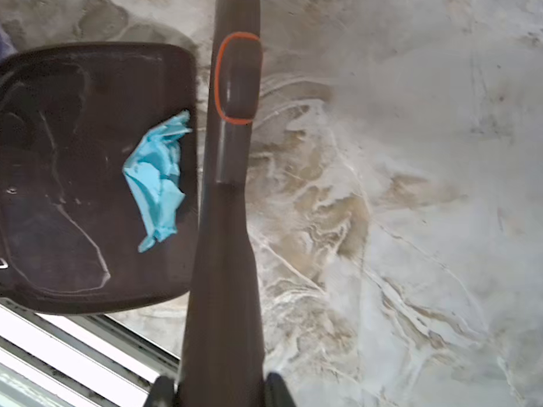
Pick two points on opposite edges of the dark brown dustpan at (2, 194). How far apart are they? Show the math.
True span ≈ 13.6 cm
Edges: (0, 64), (5, 297)
Span in the image = √((5 − 0)² + (297 − 64)²) = 233 px
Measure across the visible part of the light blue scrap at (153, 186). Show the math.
True span ≈ 7.6 cm
Edges: (147, 249), (159, 124)
Span in the image = √((159 − 147)² + (249 − 124)²) = 126 px
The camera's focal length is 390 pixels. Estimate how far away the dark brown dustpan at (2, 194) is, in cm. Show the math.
Distance from the camera = focal length × true span ÷ span in the image = 390 × 13.6 ÷ 233 = 22.8 cm
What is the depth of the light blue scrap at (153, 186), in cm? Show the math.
Distance from the camera = focal length × true span ÷ span in the image = 390 × 7.6 ÷ 126 = 23.5 cm
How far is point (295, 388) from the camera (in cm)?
30.2
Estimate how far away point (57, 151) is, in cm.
23.7
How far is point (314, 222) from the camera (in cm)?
28.6
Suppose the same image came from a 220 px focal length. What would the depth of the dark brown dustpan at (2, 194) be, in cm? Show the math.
Distance from the camera = focal length × true span ÷ span in the image = 220 × 13.6 ÷ 233 = 12.8 cm
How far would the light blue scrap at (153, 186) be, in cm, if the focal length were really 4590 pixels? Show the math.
Distance from the camera = focal length × true span ÷ span in the image = 4590 × 7.6 ÷ 126 = 276.9 cm
